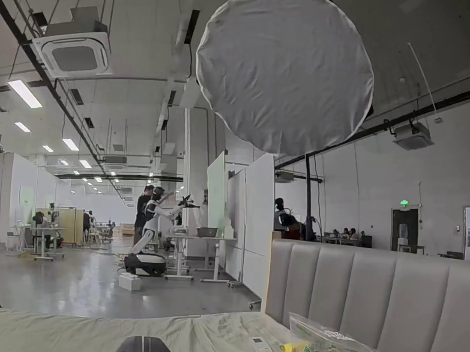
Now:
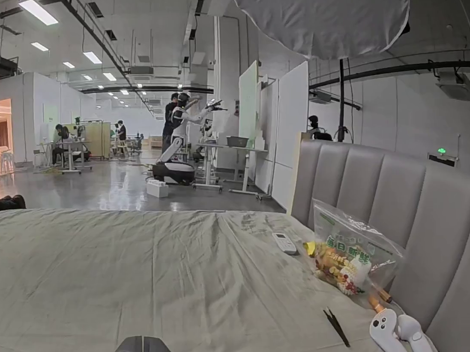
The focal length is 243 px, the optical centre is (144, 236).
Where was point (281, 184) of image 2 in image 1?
[252, 271]
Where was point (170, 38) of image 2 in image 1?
[143, 128]
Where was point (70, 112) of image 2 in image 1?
[45, 196]
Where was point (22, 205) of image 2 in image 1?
out of view
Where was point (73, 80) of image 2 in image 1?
[51, 164]
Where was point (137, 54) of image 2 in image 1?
[112, 143]
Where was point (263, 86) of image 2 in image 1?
[230, 175]
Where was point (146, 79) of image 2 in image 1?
[119, 167]
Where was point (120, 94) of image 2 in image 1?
[94, 181]
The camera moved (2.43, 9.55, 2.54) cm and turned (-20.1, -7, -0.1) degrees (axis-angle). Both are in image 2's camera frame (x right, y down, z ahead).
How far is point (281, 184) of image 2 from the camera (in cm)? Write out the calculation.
In image 1: (252, 271)
Lens distortion: too large to triangulate
Estimated depth ≈ 281.3 cm
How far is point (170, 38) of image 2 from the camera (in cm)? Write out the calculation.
In image 1: (143, 128)
Lens distortion: too large to triangulate
Estimated depth ≈ 569.9 cm
